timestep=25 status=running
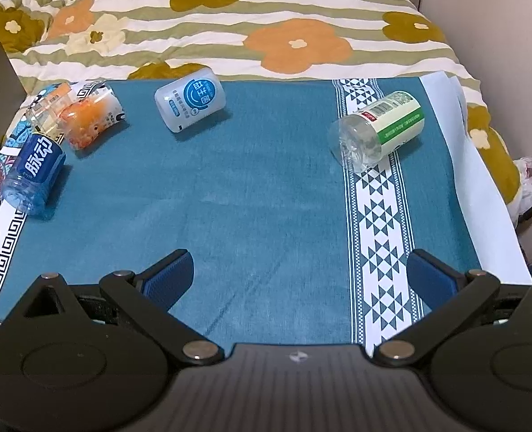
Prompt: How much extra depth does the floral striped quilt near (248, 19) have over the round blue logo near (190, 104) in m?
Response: 0.510 m

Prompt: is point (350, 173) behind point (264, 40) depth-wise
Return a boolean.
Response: false

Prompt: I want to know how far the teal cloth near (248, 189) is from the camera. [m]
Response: 0.362 m

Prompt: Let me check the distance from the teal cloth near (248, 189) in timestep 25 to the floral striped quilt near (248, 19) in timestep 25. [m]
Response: 0.761 m

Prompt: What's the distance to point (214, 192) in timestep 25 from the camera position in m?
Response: 0.361 m

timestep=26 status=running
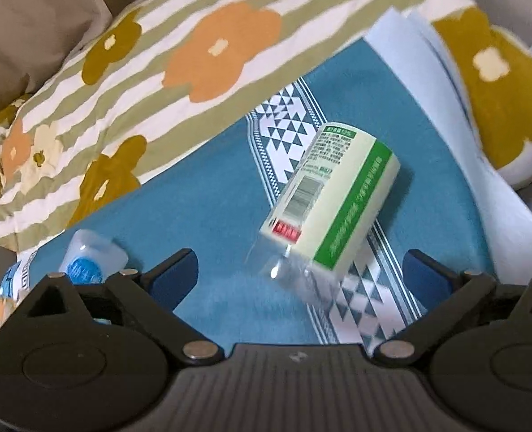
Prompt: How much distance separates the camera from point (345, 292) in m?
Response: 0.222 m

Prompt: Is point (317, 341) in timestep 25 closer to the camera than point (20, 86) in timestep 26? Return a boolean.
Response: true

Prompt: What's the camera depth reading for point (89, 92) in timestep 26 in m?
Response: 0.838 m

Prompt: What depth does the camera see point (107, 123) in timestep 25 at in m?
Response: 0.396 m

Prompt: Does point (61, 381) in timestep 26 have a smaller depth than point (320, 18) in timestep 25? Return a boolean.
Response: true

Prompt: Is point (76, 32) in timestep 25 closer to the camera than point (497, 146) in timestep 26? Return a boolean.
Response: false

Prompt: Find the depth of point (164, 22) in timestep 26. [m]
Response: 0.764 m

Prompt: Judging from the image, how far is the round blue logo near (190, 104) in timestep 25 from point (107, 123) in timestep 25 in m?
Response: 0.125 m

